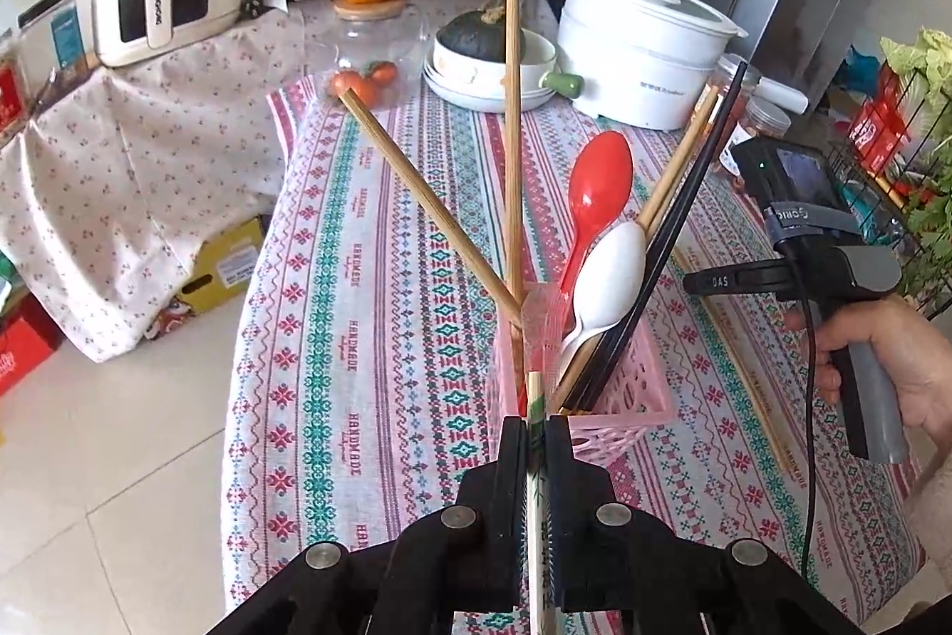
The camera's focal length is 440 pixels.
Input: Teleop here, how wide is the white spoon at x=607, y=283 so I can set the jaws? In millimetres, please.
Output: 28 mm
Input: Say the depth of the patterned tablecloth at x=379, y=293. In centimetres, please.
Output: 31.6 cm
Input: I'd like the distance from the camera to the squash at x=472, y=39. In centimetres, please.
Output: 42.3 cm
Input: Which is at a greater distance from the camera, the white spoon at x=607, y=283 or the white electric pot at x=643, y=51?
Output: the white electric pot
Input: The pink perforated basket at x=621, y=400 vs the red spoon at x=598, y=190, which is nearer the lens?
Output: the red spoon
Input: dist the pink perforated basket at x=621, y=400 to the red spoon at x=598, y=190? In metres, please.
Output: 0.112 m
